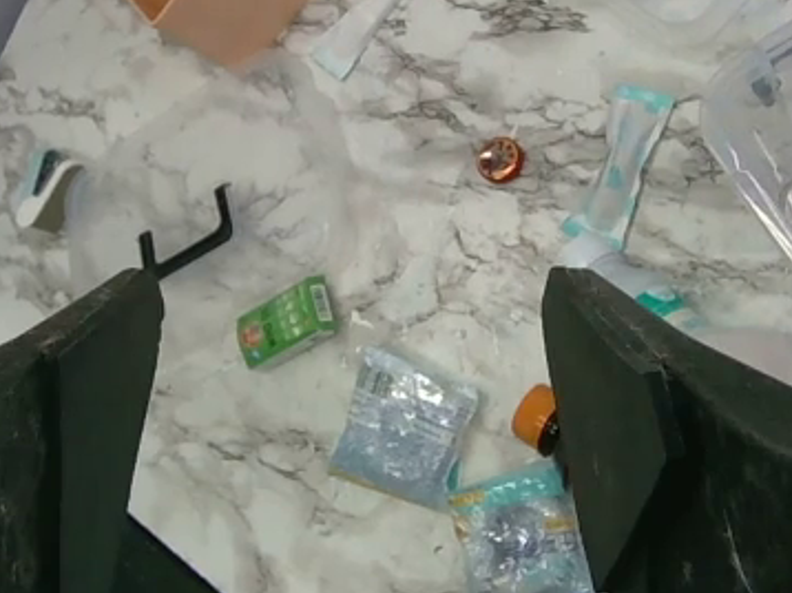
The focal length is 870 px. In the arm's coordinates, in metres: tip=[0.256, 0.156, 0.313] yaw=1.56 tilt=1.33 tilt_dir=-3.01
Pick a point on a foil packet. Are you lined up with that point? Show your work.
Foil packet: pixel (403, 423)
Spot straight below the gripper: (721, 443)
Error right in the image ≈ -0.153 m
Error up in the image ≈ 0.020 m
Image right, in the arm's axes = (cos(yaw), sin(yaw)) = (cos(1.56), sin(1.56)) = (0.011, 1.000)
Image up, in the arm's axes = (-sin(yaw), cos(yaw)) = (-1.000, 0.011)
Move = error right · image right + error up · image up = -0.153 · (0.011, 1.000) + 0.020 · (-1.000, 0.011) = (-0.022, -0.153) m
Goal = tip + move = (0.256, 0.156) + (-0.022, -0.153) = (0.234, 0.003) m
Length of the move = √((-0.022)² + (-0.153)²) = 0.155 m
Lined up (within 0.02 m)? 0.155 ≥ 0.02, so no
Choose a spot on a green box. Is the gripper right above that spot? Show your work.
Green box: pixel (286, 321)
Spot straight below the gripper: (721, 443)
Error right in the image ≈ -0.225 m
Error up in the image ≈ 0.083 m
Image right, in the arm's axes = (cos(yaw), sin(yaw)) = (cos(1.56), sin(1.56)) = (0.011, 1.000)
Image up, in the arm's axes = (-sin(yaw), cos(yaw)) = (-1.000, 0.011)
Move = error right · image right + error up · image up = -0.225 · (0.011, 1.000) + 0.083 · (-1.000, 0.011) = (-0.085, -0.224) m
Goal = tip + move = (0.256, 0.156) + (-0.085, -0.224) = (0.171, -0.068) m
Length of the move = √((-0.085)² + (-0.224)²) = 0.240 m
Lined up (within 0.02 m)? 0.240 ≥ 0.02, so no
